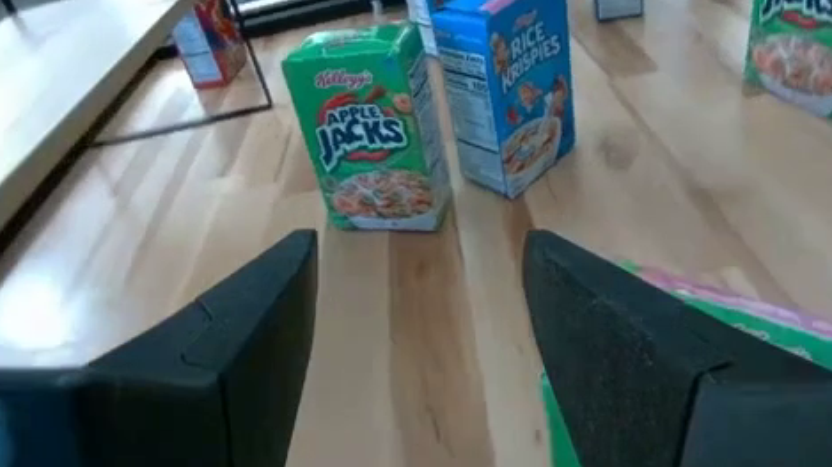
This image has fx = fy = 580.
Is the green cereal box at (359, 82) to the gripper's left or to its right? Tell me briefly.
From what I can see, left.
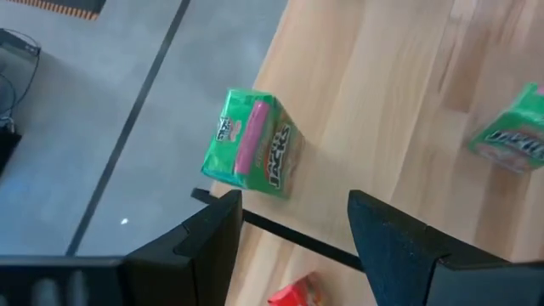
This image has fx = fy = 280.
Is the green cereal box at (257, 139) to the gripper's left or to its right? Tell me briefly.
From what I can see, left.
